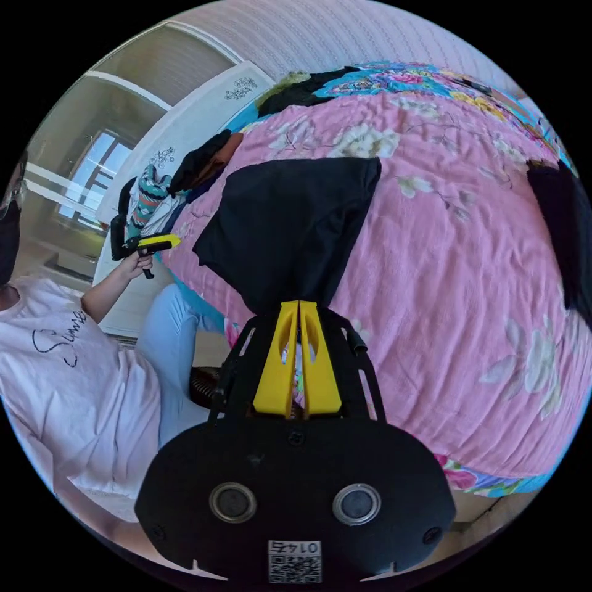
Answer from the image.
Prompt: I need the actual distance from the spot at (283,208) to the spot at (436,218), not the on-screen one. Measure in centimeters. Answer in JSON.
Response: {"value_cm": 25}

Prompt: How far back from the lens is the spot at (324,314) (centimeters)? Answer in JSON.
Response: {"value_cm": 11}

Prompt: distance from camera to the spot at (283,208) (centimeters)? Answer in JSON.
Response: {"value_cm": 29}

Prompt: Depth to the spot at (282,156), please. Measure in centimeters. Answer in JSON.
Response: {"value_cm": 40}

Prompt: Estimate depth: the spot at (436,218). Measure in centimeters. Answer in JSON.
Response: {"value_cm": 18}

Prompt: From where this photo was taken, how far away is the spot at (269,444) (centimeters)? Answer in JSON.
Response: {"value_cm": 4}

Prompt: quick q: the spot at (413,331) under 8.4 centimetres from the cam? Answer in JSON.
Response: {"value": false}

